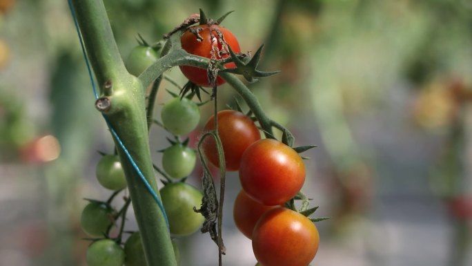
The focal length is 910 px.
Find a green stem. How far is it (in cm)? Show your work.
Position in the image: (250, 101)
Edge pixels: (224, 72), (272, 135)
Span in pixels = sqrt((272 - 224)^2 + (135 - 72)^2) = 79 px
Actual span ≈ 3.2 cm
Depth = focal length * actual span / span in pixels = 910 * 3.2 / 79 = 36.9 cm
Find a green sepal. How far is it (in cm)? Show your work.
Position in the image: (248, 67)
Edge pixels: (220, 70), (277, 72)
Span in pixels = sqrt((277 - 220)^2 + (72 - 70)^2) = 57 px
Actual span ≈ 2.2 cm
Depth = focal length * actual span / span in pixels = 910 * 2.2 / 57 = 35.1 cm
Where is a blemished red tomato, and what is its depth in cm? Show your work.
Position in the image: (271, 172)
Edge pixels: (246, 149), (296, 194)
Span in pixels = sqrt((296 - 246)^2 + (194 - 149)^2) = 67 px
Actual span ≈ 2.8 cm
Depth = focal length * actual span / span in pixels = 910 * 2.8 / 67 = 38.0 cm
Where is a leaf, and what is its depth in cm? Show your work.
Position in the image: (209, 206)
Edge pixels: (205, 166), (217, 244)
Span in pixels = sqrt((217 - 205)^2 + (244 - 166)^2) = 79 px
Actual span ≈ 3.3 cm
Depth = focal length * actual span / span in pixels = 910 * 3.3 / 79 = 38.0 cm
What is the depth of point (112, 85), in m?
0.351
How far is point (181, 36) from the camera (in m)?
0.394
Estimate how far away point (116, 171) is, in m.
0.423
